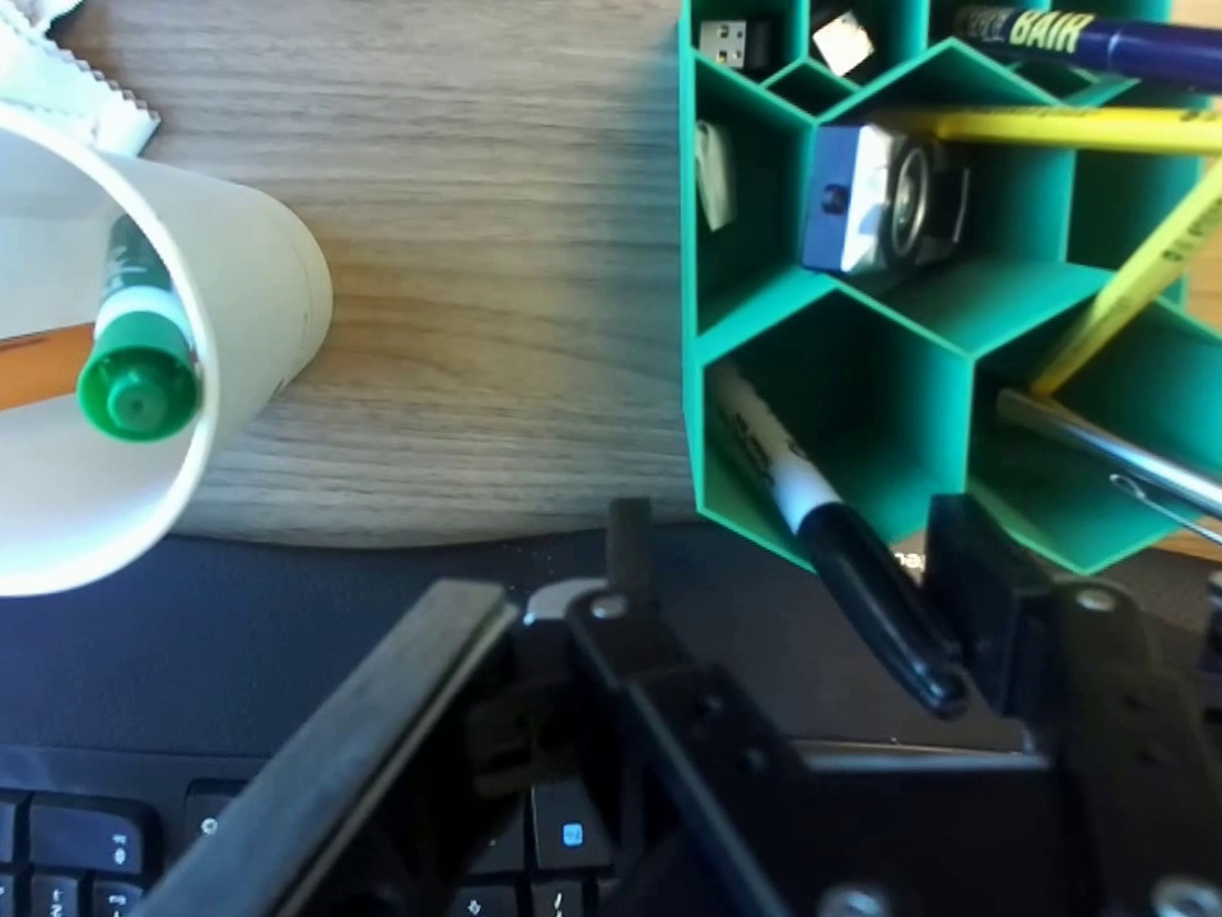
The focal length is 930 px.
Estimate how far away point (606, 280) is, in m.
0.264
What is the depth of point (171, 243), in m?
0.157
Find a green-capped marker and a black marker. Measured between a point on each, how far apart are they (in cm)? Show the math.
Green-capped marker: at (140, 357), depth ~ 15.6 cm
Black marker: at (845, 555), depth ~ 16.8 cm
Difference across the image ~ 12.5 cm
Depth difference = 16.8 - 15.6 = 1.2 cm
Straight-line distance = sqrt(difference across the image**2 + depth difference**2) = sqrt(12.5**2 + 1.2**2) = 12.6 cm
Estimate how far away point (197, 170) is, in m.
0.259
